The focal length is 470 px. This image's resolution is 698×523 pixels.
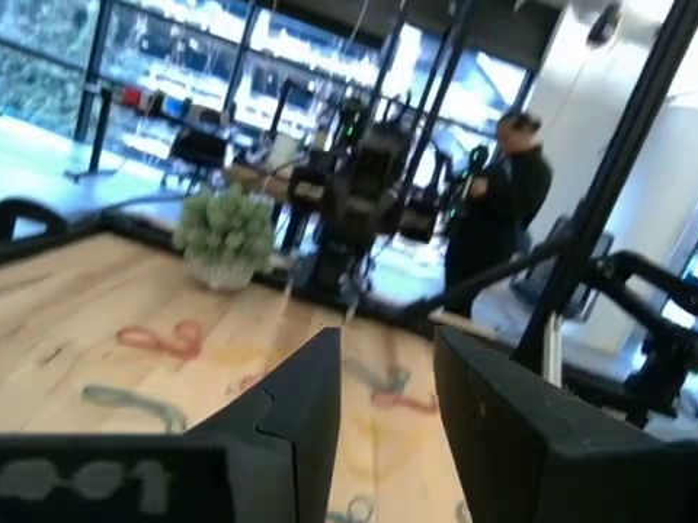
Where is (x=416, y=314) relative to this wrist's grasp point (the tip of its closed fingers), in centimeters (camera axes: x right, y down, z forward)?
(10.5, 7.1, 69.8)

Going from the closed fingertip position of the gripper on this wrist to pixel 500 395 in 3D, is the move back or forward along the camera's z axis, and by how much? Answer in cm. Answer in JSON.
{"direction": "back", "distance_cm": 3.8}

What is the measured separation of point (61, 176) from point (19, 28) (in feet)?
4.681

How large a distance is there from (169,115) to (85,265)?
4038 millimetres

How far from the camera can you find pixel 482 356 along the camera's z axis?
0.289 ft

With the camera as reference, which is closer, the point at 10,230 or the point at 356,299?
the point at 10,230

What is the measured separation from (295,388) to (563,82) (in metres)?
4.192

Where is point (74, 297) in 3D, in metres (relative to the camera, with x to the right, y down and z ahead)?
(-0.308, 0.040, 0.525)

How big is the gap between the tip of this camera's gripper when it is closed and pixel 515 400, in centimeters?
4.2

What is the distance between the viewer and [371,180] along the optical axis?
1.966 feet

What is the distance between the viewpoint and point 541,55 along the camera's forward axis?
12.300ft

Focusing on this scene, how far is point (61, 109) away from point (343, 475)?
503.0cm

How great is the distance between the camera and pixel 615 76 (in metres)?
3.572

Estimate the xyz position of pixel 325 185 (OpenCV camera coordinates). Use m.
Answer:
(-0.030, -0.096, 0.595)

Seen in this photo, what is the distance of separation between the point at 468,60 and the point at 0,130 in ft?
14.098

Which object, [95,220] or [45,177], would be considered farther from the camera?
[45,177]

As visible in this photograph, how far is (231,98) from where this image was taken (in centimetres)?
410.1

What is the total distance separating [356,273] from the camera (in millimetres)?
808

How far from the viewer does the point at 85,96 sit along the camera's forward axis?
4.293 meters

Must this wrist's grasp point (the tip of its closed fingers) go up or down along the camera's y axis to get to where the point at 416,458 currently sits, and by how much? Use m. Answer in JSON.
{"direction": "down", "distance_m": 0.170}

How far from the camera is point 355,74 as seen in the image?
12.801 ft

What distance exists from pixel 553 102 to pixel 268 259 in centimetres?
368.2

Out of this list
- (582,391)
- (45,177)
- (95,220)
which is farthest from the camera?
(45,177)

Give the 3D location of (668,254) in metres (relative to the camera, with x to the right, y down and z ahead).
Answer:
(2.531, -0.052, 3.703)

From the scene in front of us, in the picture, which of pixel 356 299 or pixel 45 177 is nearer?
pixel 356 299

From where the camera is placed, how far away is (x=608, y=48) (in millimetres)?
3554

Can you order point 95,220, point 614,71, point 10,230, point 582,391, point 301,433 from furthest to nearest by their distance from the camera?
point 614,71
point 582,391
point 95,220
point 10,230
point 301,433
